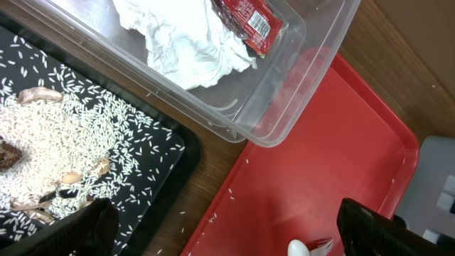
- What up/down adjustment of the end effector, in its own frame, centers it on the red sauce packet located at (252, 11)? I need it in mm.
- Move 77 millimetres up.
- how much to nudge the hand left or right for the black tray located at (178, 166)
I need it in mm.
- Best guess: 57 millimetres to the left.
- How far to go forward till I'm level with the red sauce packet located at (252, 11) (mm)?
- 225 millimetres more.
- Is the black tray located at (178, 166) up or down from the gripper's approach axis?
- You'd move down.
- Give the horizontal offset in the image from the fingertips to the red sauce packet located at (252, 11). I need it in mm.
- That's 28 millimetres to the right.
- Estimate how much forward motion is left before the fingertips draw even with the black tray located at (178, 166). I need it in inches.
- Around 6 inches to go.
